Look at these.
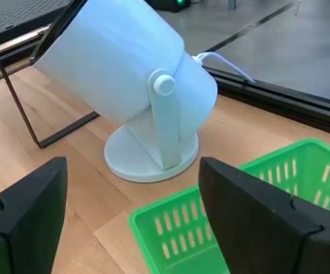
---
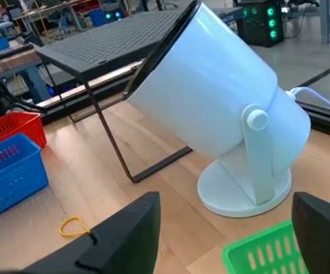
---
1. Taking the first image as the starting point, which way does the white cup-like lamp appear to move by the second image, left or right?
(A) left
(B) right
B
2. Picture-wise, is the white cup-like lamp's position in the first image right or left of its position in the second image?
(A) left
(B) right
A
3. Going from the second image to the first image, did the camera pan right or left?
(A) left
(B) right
B
